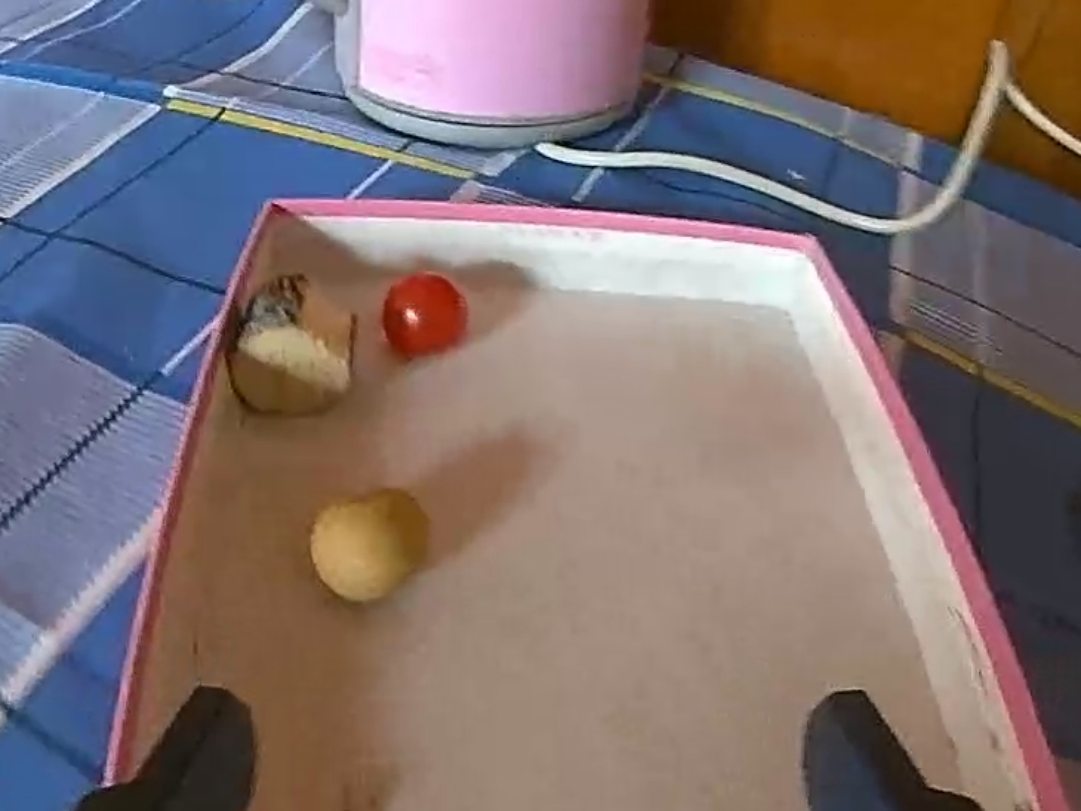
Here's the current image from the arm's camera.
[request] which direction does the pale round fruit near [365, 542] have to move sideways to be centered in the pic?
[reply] right
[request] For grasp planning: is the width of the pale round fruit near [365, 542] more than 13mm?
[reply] yes
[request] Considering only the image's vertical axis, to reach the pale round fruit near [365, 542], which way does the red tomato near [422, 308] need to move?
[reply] down
